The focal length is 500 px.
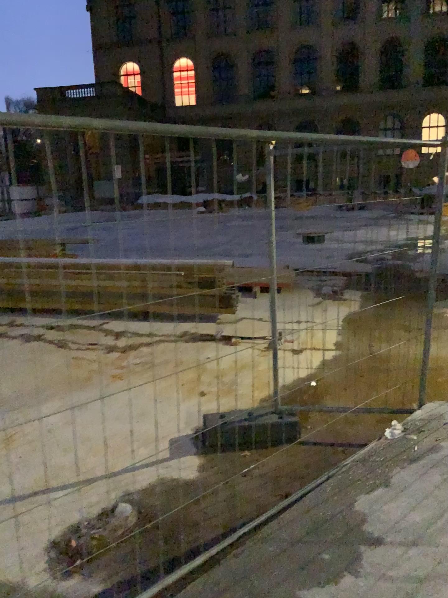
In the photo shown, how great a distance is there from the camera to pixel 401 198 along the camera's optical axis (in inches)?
114

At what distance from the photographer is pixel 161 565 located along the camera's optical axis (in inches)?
90.6

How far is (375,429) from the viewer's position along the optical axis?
3262 mm

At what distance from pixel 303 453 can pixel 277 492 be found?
0.38 m

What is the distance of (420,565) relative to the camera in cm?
200

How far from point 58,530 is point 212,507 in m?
0.80

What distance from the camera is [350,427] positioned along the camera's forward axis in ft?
10.8

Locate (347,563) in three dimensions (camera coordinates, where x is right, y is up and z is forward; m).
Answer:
(0.51, -1.11, 2.04)

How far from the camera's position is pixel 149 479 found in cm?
306

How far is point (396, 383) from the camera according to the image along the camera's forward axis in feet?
10.7

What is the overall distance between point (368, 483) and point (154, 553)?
112 cm

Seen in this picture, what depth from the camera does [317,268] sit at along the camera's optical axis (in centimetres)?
251

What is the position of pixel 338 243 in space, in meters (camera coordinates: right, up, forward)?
(0.59, 0.25, 2.55)

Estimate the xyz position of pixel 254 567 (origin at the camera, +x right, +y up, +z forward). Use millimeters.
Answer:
(130, -1139, 2057)

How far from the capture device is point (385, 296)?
2.98 metres
